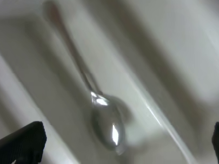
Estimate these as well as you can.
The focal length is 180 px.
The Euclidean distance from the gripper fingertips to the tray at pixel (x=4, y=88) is 21.7 cm.
